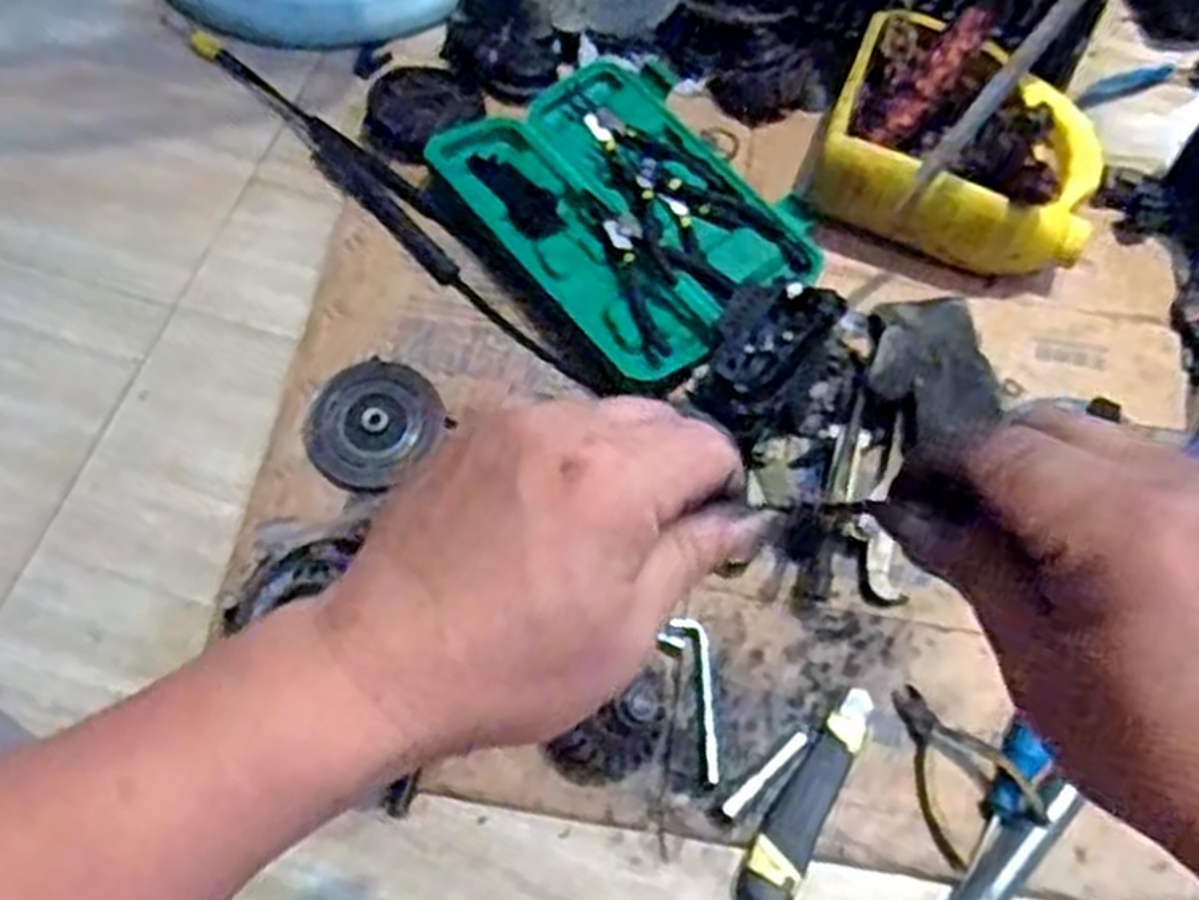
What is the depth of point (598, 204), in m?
0.956
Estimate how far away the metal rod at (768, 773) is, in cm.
77.6
